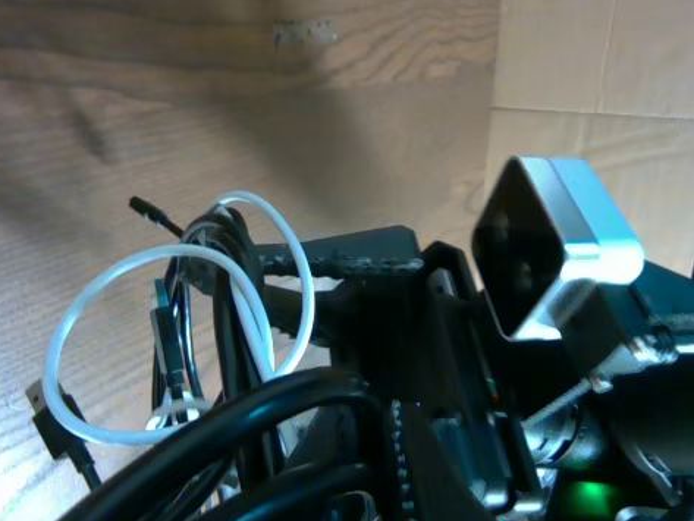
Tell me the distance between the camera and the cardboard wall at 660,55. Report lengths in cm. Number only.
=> 65.6
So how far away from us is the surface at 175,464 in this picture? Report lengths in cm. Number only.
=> 8.7
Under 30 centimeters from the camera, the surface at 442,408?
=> yes
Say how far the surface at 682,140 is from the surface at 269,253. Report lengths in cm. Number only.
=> 75.3
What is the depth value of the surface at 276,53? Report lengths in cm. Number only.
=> 36.3
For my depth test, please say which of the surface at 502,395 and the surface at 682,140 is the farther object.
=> surface at 682,140
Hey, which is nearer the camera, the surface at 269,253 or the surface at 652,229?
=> surface at 269,253
